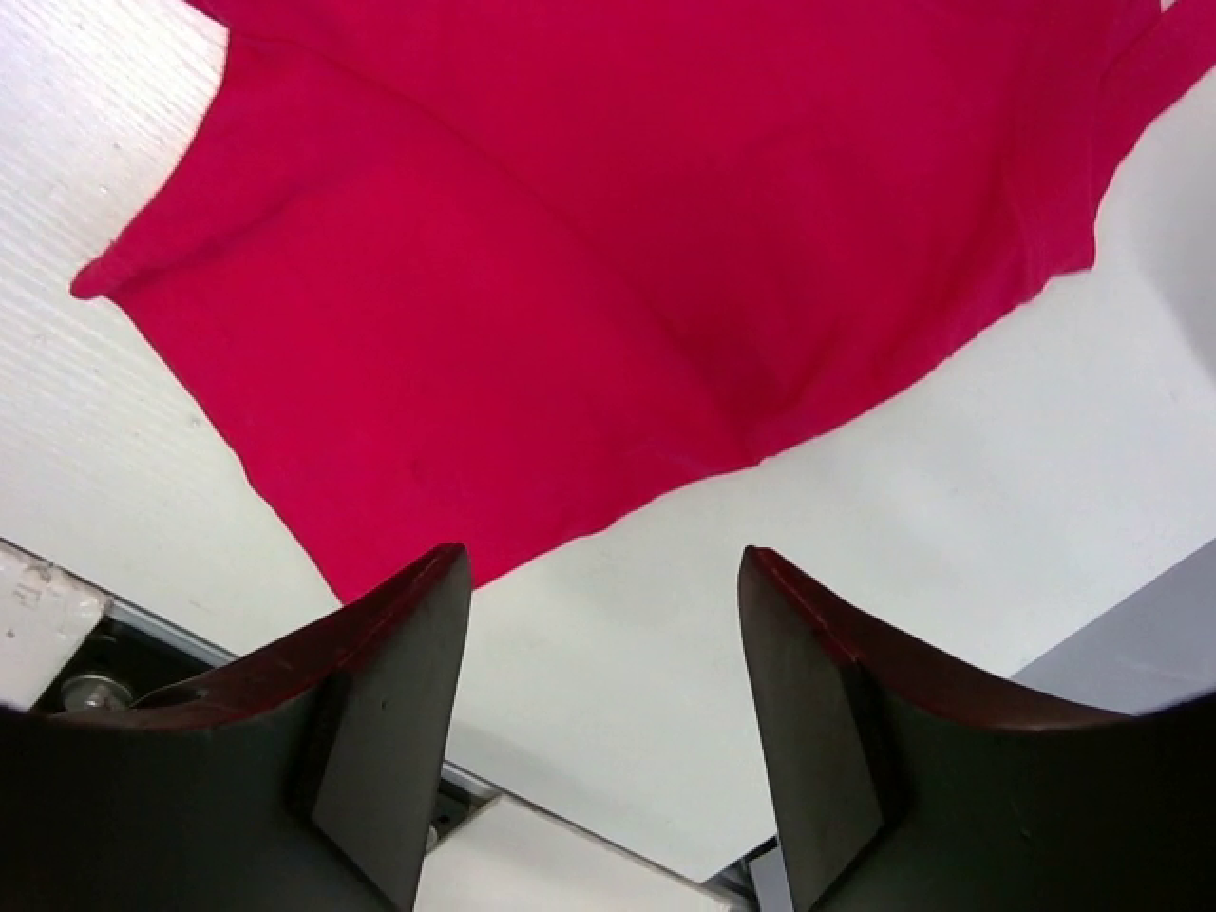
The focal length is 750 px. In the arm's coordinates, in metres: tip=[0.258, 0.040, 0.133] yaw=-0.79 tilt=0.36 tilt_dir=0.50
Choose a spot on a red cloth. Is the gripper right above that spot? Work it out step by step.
Red cloth: at (496, 270)
Going straight down, the gripper lands at: (567, 332)
Gap right in the picture ≈ -0.023 m
Gap up in the picture ≈ 0.023 m
Picture right, in the arm's axes = (cos(yaw), sin(yaw)) = (cos(-0.79), sin(-0.79)) = (0.704, -0.710)
Picture up, in the arm's axes = (-sin(yaw), cos(yaw)) = (0.710, 0.704)
Move = gap right × picture right + gap up × picture up = -0.023 × (0.704, -0.710) + 0.023 × (0.710, 0.704) = (0.000, 0.033) m
New position = tip + move = (0.258, 0.040) + (0.000, 0.033) = (0.258, 0.073) m
Length of the move = √(0.000² + 0.033²) = 0.033 m
Lined up (within 0.02 m)? 0.033 ≥ 0.02, so no
